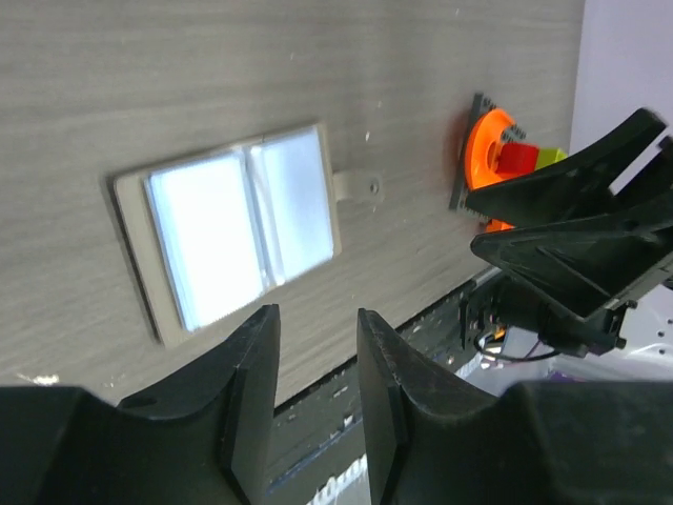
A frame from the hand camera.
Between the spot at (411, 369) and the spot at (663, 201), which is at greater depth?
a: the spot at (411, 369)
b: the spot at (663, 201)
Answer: b
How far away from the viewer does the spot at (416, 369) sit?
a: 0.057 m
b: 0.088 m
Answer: b
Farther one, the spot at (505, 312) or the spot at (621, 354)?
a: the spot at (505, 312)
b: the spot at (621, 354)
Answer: a
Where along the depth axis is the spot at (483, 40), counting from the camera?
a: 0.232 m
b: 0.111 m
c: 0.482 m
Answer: c
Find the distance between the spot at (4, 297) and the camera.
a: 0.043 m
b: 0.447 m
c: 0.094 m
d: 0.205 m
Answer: d
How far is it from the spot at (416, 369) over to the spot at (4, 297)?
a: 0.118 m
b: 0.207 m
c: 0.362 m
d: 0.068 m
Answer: b
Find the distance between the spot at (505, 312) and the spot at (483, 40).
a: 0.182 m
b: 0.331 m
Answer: b
